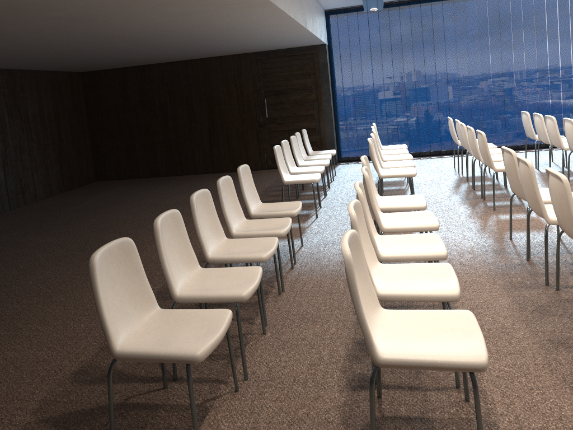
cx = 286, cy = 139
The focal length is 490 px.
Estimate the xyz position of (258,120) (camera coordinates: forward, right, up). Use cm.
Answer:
(1023, -59, 39)

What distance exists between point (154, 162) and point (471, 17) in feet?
23.6

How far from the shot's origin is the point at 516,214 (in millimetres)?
5331

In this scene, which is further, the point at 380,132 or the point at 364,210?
the point at 380,132

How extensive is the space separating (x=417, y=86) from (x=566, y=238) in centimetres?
570

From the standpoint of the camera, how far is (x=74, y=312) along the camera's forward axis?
3.85m

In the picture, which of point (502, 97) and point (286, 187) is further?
point (502, 97)

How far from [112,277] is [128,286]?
126 millimetres

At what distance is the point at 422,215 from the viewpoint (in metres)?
3.93

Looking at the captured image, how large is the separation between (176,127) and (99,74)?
6.87 feet

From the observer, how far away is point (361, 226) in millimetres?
2854

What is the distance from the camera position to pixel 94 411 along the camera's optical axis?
2.54 meters

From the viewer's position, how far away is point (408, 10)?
9.68m

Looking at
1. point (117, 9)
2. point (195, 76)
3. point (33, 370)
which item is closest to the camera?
point (33, 370)

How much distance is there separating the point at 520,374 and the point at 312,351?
1118mm

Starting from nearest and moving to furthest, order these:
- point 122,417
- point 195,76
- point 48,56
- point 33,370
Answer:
point 122,417 → point 33,370 → point 48,56 → point 195,76

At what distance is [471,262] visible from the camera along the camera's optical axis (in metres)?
4.06

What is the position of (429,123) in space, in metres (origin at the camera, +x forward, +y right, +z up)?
(9.81, 2.86, 0.31)

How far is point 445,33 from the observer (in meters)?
9.56

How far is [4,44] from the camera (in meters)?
5.93

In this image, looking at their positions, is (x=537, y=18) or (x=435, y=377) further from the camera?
(x=537, y=18)

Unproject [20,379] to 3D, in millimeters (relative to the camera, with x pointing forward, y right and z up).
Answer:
(2928, -1585, -1433)

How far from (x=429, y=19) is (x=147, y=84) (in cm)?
600
